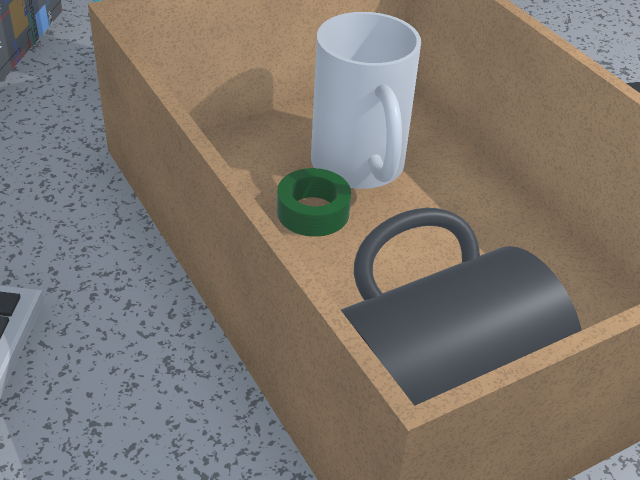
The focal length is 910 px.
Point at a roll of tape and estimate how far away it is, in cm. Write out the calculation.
Position in the image: (315, 188)
Edge pixels: (277, 202), (349, 202)
Span in the image = 349 - 277 = 72 px
Physical span ≈ 4.8 cm
Depth = focal length * physical span / span in the image = 910 * 4.8 / 72 = 60.7 cm
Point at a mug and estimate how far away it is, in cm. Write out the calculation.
Position in the image: (364, 96)
Edge pixels: (356, 188), (371, 12)
Span in the image = sqrt((371 - 356)^2 + (188 - 12)^2) = 177 px
Physical span ≈ 12.3 cm
Depth = focal length * physical span / span in the image = 910 * 12.3 / 177 = 63.2 cm
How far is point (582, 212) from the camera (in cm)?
61.4
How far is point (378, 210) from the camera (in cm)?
63.8
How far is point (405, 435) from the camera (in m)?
0.363
